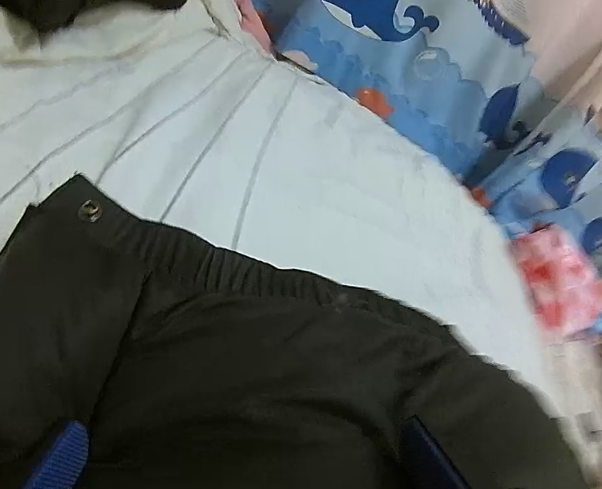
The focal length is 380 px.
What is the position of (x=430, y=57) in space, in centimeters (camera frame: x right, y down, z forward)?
(30.7, -44.0, 78.2)

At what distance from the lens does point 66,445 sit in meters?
0.076

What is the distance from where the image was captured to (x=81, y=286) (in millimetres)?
121

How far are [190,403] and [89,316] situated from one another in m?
0.047

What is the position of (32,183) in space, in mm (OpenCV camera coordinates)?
(-150, -42, 180)

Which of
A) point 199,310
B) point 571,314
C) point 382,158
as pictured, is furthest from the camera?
point 571,314

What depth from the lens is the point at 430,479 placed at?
0.086 meters

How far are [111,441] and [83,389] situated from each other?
20mm

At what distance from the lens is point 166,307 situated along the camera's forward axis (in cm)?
13.6

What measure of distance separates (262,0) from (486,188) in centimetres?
73.8

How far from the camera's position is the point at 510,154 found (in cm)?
92.3

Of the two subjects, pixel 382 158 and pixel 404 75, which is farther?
pixel 404 75

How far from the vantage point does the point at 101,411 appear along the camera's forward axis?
0.335 ft

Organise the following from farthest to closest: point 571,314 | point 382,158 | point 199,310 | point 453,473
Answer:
point 571,314, point 382,158, point 199,310, point 453,473

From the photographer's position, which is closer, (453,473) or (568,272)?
(453,473)

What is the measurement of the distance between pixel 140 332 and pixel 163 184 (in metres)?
0.144

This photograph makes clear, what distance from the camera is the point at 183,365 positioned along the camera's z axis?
11.9cm

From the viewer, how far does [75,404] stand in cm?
9.8

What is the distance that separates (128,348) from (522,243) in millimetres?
886

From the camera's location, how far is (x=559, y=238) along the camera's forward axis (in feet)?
2.854

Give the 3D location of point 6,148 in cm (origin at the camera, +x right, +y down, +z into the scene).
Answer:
(-17.8, -7.0, 18.5)

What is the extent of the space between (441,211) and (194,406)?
0.495 meters

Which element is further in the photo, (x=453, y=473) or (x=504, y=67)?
(x=504, y=67)
